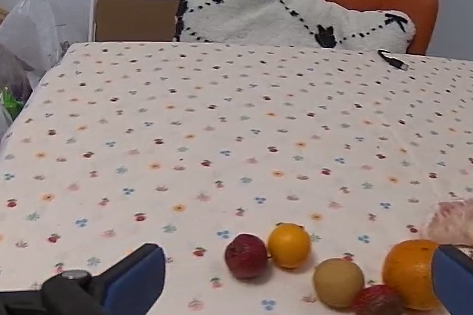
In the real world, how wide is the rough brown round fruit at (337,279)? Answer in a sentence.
The breadth of the rough brown round fruit at (337,279) is about 26 mm.
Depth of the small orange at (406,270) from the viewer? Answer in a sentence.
The distance from the camera to the small orange at (406,270) is 233 mm.
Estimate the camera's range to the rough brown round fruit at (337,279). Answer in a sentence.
By my estimate, the rough brown round fruit at (337,279) is 233 mm from the camera.
